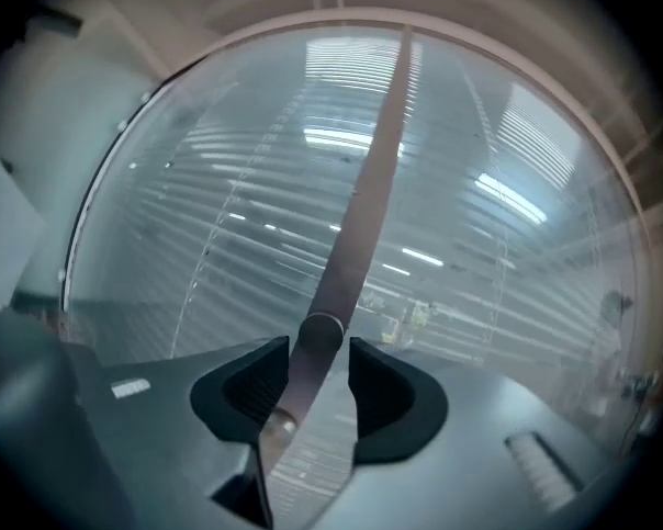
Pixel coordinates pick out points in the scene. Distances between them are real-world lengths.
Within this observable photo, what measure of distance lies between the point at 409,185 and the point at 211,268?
256 millimetres

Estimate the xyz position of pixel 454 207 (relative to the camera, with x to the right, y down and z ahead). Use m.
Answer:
(0.142, -0.064, 0.160)

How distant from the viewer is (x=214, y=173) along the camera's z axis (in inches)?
8.00

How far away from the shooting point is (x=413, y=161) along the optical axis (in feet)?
0.56

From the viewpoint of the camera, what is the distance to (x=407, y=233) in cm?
16.1

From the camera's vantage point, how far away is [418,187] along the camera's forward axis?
167 millimetres

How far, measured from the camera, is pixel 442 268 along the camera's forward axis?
0.501 feet

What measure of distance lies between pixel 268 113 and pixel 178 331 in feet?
1.24

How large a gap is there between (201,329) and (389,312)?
0.719 ft

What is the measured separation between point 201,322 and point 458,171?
0.38 meters

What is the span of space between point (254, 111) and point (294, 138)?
14.7cm

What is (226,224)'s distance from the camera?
7.36 inches

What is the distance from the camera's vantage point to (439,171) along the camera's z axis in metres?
0.17

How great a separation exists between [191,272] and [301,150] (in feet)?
0.73

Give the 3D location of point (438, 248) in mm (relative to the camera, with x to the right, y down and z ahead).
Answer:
(111, -16, 156)

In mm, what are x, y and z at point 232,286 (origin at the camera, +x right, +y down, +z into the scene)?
(-114, 26, 173)

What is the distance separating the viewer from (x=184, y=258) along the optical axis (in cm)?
18.0

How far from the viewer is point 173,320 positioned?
0.17m
